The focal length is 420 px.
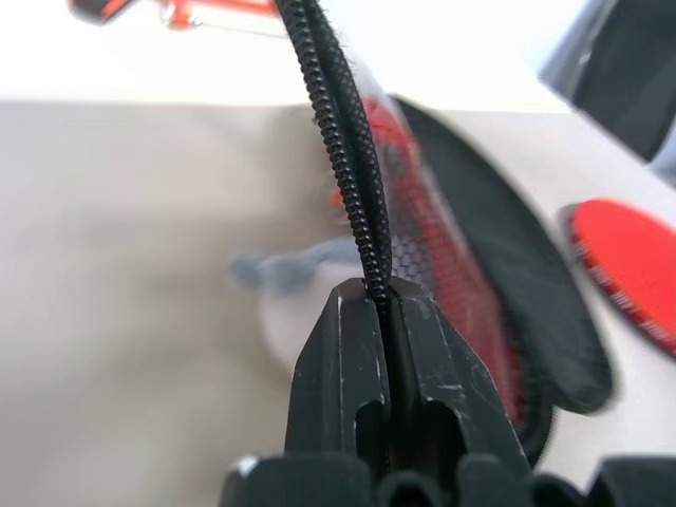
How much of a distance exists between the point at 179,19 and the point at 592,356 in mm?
462

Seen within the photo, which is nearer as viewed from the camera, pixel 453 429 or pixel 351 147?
pixel 453 429

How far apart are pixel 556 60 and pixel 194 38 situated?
769 millimetres

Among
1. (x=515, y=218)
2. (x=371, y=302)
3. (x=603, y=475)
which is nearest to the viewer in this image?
(x=603, y=475)

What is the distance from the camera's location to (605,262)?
35.8 centimetres

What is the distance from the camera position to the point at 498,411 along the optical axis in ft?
0.200

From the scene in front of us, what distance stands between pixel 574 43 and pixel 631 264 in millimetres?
691

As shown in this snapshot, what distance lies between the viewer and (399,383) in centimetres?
6.6

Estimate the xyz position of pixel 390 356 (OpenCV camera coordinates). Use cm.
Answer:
(0.9, 1.8, 7.2)

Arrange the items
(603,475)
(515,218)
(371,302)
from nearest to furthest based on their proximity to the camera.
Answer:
(603,475)
(371,302)
(515,218)

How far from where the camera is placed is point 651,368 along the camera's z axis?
0.980 ft

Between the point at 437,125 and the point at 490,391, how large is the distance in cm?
35.2

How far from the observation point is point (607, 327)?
1.035ft

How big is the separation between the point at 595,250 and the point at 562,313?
13.4 centimetres

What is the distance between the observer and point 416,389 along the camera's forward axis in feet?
0.202

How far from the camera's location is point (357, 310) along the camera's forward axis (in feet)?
0.248

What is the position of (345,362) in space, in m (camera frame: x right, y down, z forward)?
(0.001, 0.017, 0.065)

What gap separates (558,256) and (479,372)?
28.7 centimetres

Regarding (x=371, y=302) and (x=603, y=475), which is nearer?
(x=603, y=475)

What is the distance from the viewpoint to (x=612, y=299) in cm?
33.8

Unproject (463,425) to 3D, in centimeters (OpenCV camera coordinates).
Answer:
(1.7, 2.4, 5.8)

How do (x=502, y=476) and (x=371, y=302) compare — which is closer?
(x=502, y=476)

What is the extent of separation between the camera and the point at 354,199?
8.3 centimetres
